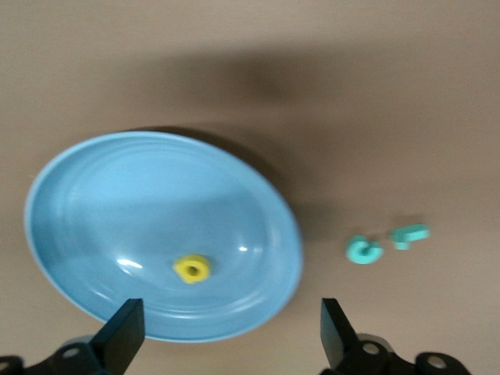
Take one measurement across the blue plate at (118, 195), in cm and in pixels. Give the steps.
Actual size ≈ 19.2 cm
Edge pixels: (30, 187), (297, 284)
Apparent size = sqrt((297 - 30)^2 + (284 - 187)^2) = 284 px
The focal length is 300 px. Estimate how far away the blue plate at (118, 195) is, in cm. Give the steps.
Distance from the camera = focal length * actual size / apparent size = 300 * 19.2 / 284 = 20.3 cm
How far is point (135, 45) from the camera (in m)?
0.174
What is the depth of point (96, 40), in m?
0.173
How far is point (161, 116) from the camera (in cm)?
19.4
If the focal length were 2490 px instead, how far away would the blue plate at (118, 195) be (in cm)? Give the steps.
Distance from the camera = focal length * actual size / apparent size = 2490 * 19.2 / 284 = 168.3 cm
